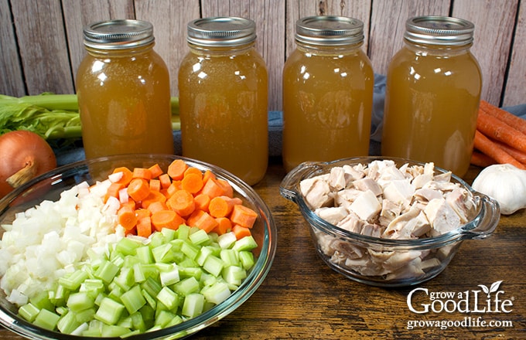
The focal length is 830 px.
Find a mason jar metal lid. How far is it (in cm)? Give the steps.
Pixel: (118, 34)
Edge pixels: (84, 35), (152, 32)
Span in pixels = √((152 - 84)² + (35 - 32)²) = 68 px
Actual span ≈ 7.0 cm
Depth = focal length × actual span / span in pixels = 830 × 7.0 / 68 = 85.4 cm
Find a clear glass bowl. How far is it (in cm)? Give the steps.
Pixel: (385, 246)
Edge pixels: (280, 192), (487, 236)
Span in pixels = √((487 - 280)² + (236 - 192)²) = 212 px
Actual span ≈ 19.2 cm
Depth = focal length × actual span / span in pixels = 830 × 19.2 / 212 = 75.2 cm
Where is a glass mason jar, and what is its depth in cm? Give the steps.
Pixel: (225, 97)
Edge pixels: (216, 17), (237, 176)
Span in pixels = √((237 - 216)² + (176 - 17)²) = 160 px
Actual span ≈ 17.4 cm
Depth = focal length × actual span / span in pixels = 830 × 17.4 / 160 = 90.3 cm
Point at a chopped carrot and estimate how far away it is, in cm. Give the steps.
Pixel: (166, 220)
Edge pixels: (151, 219), (184, 220)
Span in pixels = √((184 - 151)² + (220 - 219)²) = 33 px
Actual span ≈ 3.1 cm
Depth = focal length × actual span / span in pixels = 830 × 3.1 / 33 = 78.0 cm
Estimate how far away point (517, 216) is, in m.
0.884
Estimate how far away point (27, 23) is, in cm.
103.1
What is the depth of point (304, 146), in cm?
94.2
